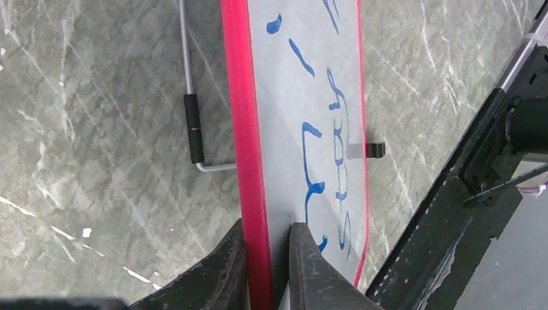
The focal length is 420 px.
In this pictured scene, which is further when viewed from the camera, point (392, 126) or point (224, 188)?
point (392, 126)

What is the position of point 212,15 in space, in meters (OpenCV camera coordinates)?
(-0.047, -0.107, 0.332)

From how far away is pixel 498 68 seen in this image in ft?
1.566

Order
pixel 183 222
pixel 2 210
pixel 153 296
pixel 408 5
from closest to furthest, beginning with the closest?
pixel 153 296 < pixel 2 210 < pixel 183 222 < pixel 408 5

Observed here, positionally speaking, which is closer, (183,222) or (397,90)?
(183,222)

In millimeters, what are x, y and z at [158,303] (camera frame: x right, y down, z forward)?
(-21, 28, 77)

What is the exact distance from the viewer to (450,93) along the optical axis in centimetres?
44.8

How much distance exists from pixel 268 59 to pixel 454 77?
0.380m

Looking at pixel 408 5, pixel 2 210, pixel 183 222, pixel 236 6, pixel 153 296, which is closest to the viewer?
pixel 153 296

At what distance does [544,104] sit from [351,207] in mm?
305

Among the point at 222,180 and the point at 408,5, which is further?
the point at 408,5

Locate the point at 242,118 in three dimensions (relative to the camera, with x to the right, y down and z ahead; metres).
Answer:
(-0.008, -0.010, 0.113)

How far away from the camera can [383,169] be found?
1.364 feet

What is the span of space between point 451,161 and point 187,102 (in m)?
0.297

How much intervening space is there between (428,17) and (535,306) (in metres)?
0.420

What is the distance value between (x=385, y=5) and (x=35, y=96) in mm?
307

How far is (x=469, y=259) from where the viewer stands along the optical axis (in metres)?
0.475

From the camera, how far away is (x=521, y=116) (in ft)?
1.490

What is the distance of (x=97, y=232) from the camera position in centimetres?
30.6

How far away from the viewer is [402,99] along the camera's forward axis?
16.52 inches

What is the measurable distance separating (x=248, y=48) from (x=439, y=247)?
414 mm

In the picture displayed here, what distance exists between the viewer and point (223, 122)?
0.341 meters

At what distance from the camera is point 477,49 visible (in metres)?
0.460
